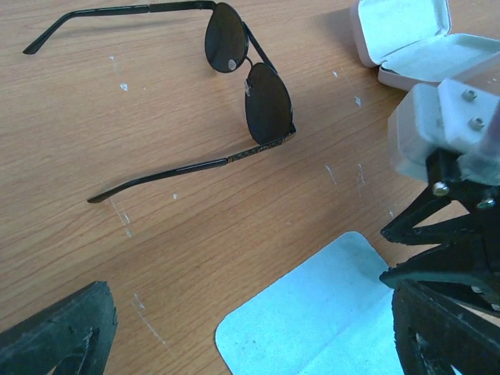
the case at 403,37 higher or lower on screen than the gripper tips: higher
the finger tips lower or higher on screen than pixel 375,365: higher
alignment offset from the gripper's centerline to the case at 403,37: 0.172 m right; 0.084 m up
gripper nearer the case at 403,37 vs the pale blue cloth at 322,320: pale blue cloth
